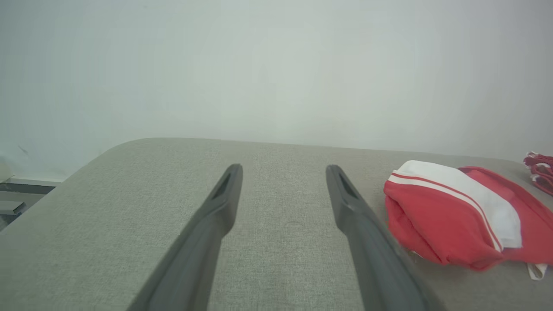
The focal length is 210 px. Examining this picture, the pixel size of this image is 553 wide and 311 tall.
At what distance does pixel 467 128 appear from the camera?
2.144 ft

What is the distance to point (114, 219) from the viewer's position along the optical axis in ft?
0.800

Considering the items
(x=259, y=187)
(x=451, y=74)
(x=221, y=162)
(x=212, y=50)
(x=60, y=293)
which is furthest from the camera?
(x=451, y=74)

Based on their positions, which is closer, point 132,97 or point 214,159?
point 214,159

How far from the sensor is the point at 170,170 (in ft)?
1.098

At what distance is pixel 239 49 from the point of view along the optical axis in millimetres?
524

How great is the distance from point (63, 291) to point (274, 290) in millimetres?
191

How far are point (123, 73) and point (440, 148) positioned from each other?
99.6 cm

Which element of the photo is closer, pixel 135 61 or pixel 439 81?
pixel 135 61

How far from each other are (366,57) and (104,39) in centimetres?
67.7

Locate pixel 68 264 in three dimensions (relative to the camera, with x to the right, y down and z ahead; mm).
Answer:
(-210, 101, 193)

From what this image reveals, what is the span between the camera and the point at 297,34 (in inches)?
20.26

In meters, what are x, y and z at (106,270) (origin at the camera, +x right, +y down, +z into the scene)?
(-0.166, 0.104, 0.191)

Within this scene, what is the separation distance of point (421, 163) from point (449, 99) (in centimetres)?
52.5

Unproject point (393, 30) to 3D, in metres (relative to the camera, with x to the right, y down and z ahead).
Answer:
(0.299, -0.345, 0.518)

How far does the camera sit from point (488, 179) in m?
0.280

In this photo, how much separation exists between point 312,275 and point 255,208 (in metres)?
0.106

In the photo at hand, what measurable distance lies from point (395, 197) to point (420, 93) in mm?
508

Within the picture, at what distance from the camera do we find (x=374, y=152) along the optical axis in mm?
463

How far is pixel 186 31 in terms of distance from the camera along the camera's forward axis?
0.499 metres

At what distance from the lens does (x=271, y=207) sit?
27.5 centimetres

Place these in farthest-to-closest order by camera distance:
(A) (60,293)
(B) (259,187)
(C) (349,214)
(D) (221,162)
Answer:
(D) (221,162) > (B) (259,187) > (A) (60,293) > (C) (349,214)

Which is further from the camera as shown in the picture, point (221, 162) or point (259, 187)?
point (221, 162)
